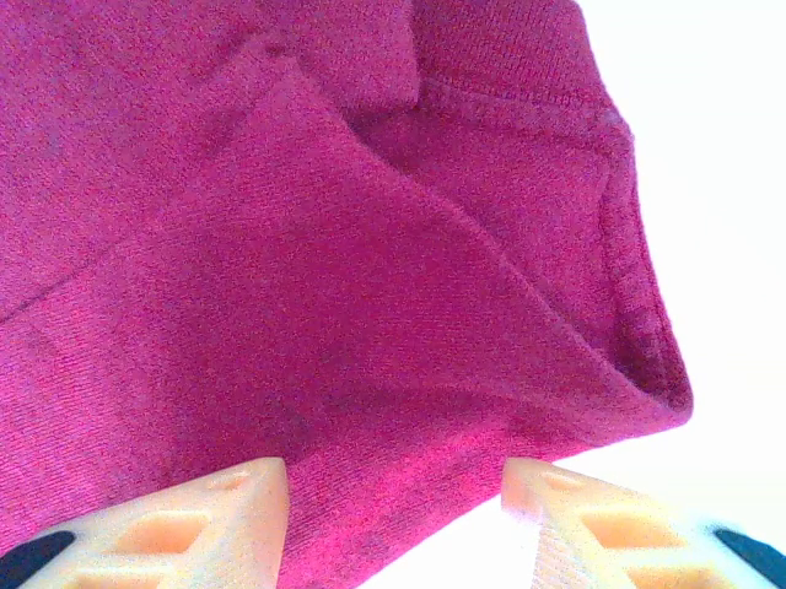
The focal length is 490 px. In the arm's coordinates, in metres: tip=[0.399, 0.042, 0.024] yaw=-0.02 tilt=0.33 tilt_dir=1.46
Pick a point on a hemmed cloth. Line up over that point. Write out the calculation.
Hemmed cloth: at (307, 247)
Spot straight below the gripper: (395, 473)
Gap right in the picture ≈ -0.018 m
Gap up in the picture ≈ 0.045 m
Picture right, in the arm's axes = (cos(yaw), sin(yaw)) = (cos(-0.02), sin(-0.02)) = (1.000, -0.020)
Picture up, in the arm's axes = (-sin(yaw), cos(yaw)) = (0.020, 1.000)
Move = gap right × picture right + gap up × picture up = -0.018 × (1.000, -0.020) + 0.045 × (0.020, 1.000) = (-0.017, 0.045) m
Goal = tip + move = (0.399, 0.042) + (-0.017, 0.045) = (0.382, 0.087) m
Distance to move = √((-0.017)² + 0.045²) = 0.048 m
Lined up before the move (within 0.02 m)? 0.048 ≥ 0.02, so no
